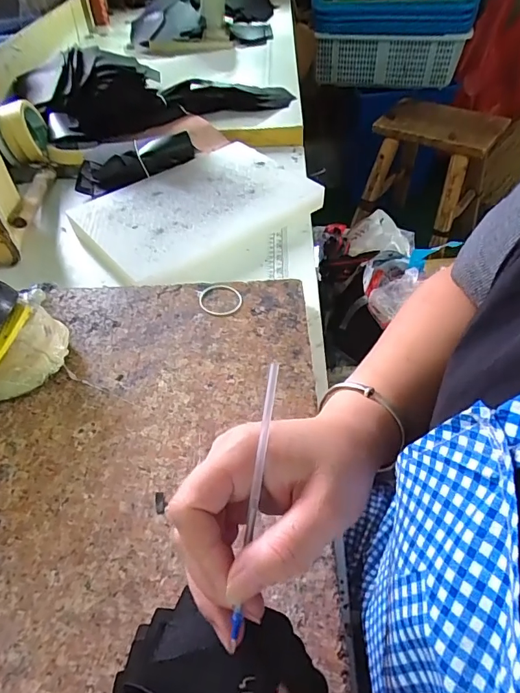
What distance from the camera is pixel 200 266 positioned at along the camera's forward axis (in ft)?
1.741

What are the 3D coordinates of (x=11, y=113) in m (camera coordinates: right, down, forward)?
(-0.357, -0.335, 0.636)

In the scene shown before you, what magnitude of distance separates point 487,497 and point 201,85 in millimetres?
802

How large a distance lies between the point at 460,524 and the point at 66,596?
261mm

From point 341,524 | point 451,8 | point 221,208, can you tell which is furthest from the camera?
point 451,8

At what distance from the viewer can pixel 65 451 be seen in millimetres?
358

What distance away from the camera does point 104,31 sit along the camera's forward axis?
41.46 inches

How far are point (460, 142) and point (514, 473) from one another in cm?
143.4

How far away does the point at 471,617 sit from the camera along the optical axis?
0.139 meters

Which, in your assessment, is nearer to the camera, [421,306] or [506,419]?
[506,419]

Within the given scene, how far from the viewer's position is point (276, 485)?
20.9cm

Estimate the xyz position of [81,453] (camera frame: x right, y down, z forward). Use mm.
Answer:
(-144, 86, 357)

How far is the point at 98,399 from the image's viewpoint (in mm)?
390

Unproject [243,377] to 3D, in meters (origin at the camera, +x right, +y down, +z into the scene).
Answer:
(-0.015, 0.029, 0.402)

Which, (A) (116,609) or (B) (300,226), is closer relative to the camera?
(A) (116,609)

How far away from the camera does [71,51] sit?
768mm

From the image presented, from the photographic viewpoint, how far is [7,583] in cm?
29.6

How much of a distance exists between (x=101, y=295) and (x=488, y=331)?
0.394m

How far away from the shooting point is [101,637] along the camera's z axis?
0.904 feet

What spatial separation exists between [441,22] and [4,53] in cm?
124.5

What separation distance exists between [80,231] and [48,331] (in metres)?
0.235

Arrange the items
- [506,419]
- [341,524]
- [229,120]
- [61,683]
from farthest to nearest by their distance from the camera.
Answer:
[229,120] → [61,683] → [341,524] → [506,419]
